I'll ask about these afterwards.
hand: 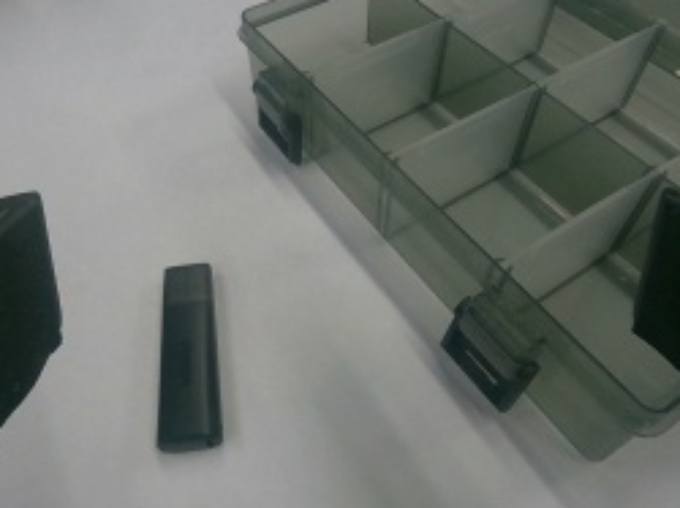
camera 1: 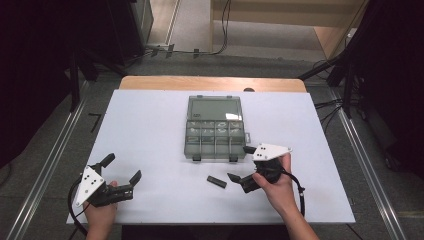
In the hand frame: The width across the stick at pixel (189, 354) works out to 0.6 inches.
